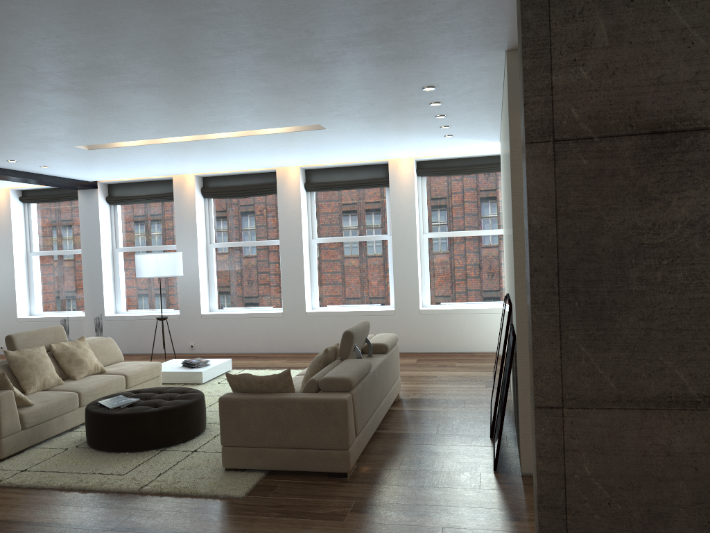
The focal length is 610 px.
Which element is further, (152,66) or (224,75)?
(224,75)

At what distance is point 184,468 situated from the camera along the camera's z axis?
4753 millimetres

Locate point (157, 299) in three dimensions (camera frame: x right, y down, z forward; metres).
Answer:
(-3.49, 0.58, 10.87)

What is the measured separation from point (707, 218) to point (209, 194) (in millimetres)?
9145

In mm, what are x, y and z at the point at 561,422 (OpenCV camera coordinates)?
(787, 592, 2338)

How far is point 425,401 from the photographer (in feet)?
21.5

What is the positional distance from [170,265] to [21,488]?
499 cm

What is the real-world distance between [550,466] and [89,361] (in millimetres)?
5730

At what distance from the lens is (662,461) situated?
227 centimetres

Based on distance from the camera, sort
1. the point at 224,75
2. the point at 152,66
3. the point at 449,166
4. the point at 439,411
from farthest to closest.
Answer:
the point at 449,166 > the point at 439,411 > the point at 224,75 > the point at 152,66

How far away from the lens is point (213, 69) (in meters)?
4.45

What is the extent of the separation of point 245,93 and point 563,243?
357 centimetres

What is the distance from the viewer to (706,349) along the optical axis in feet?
7.27

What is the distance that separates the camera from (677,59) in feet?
7.23

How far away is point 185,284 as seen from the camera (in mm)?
10375

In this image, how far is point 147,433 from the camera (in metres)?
5.20

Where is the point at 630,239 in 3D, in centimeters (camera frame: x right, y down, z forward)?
(101, -10, 226)

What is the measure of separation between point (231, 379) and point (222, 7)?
8.72 ft

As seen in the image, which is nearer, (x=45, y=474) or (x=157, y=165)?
(x=45, y=474)

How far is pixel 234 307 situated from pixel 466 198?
14.1 ft

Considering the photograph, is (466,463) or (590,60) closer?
(590,60)

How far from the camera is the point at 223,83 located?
4824mm

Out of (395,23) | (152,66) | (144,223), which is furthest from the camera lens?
(144,223)
